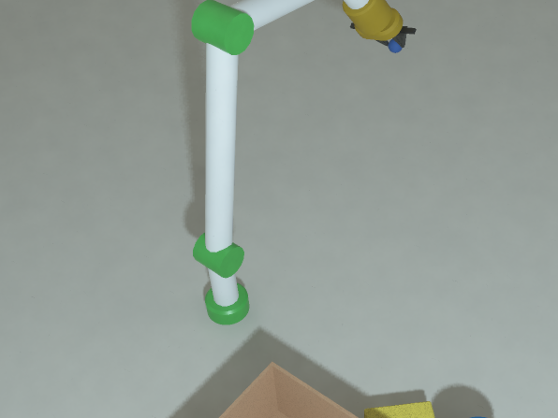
Please report the distance between the lens and the spot at pixel (211, 301). Use a full sentence.
From where the picture was taken, the spot at pixel (211, 301) is about 4.2 ft away.
If you measured from the camera, how much farther would the spot at pixel (187, 251) be than the spot at pixel (259, 377)? Use a full sentence.
From the camera, the spot at pixel (187, 251) is more distant than the spot at pixel (259, 377) by 1.1 ft.
Estimate depth: the spot at pixel (198, 47). Use a full sentence.
Looking through the camera, the spot at pixel (198, 47) is about 6.3 ft away.
What's the length of the vector from the spot at pixel (198, 47) to the spot at pixel (511, 318)? Use a full sentence.
The estimated distance from the spot at pixel (511, 318) to the spot at pixel (198, 47) is 3.5 ft.
distance from camera to the spot at pixel (511, 318)? Answer in a sentence.
The distance between the camera and the spot at pixel (511, 318) comes out to 4.1 ft.
The spot at pixel (259, 377) to the spot at pixel (211, 301), how far? Use a full sentence.
The real-world distance between the spot at pixel (259, 377) and the spot at pixel (211, 301) is approximately 0.8 ft.
Need depth of the spot at pixel (205, 244) from the camera. Use a full sentence.
The spot at pixel (205, 244) has a depth from the camera of 3.9 ft.
